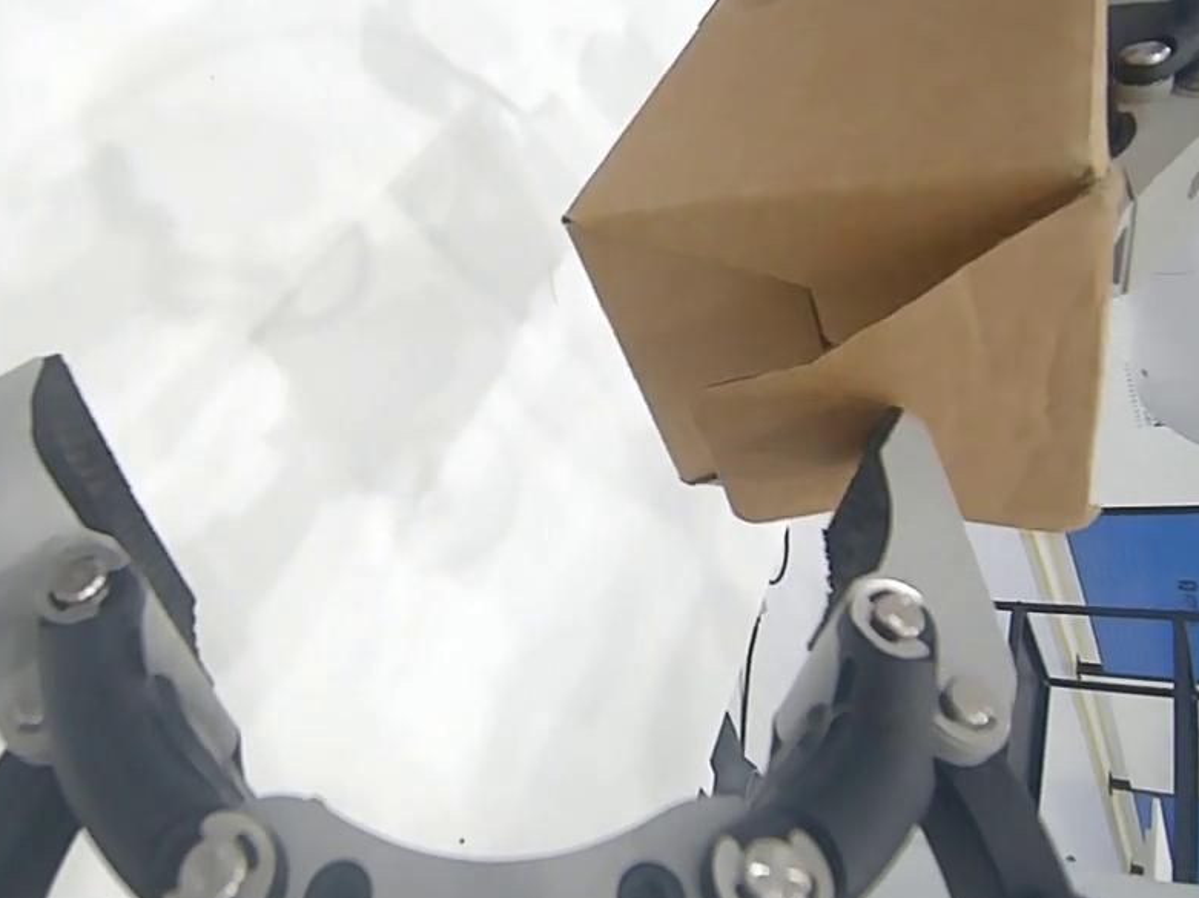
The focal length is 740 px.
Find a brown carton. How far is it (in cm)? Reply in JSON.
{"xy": [865, 197], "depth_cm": 10.1}
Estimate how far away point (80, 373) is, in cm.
21.5
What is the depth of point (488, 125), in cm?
36.0
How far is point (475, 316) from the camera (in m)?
0.341
